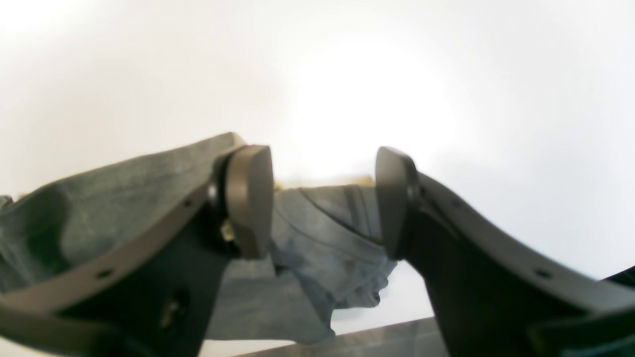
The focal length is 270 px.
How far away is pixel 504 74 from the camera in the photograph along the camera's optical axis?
22.8 cm

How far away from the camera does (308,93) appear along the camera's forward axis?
0.197 m

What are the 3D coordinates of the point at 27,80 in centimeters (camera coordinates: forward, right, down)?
(15.5, -16.9, -5.8)

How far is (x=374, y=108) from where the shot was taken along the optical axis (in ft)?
0.711

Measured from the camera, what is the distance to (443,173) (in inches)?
10.17

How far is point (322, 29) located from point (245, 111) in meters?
0.076

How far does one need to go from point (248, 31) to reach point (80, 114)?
0.118 m

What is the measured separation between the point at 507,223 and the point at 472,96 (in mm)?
167

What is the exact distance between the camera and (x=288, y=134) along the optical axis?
20.9 centimetres

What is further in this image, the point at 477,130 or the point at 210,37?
the point at 477,130

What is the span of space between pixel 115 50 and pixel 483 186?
32.1 cm

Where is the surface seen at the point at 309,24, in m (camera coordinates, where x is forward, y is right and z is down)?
(0.179, -0.006, -0.102)

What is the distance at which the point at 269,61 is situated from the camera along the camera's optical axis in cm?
18.2

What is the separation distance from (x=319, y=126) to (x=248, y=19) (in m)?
0.085

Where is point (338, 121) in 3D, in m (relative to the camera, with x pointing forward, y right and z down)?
(0.214, 0.016, -0.045)

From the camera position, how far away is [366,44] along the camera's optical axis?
194 millimetres

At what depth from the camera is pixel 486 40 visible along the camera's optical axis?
0.213 meters

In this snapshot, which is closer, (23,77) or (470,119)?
(23,77)

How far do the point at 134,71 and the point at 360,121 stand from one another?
6.20 inches

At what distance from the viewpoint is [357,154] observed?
23.1 cm
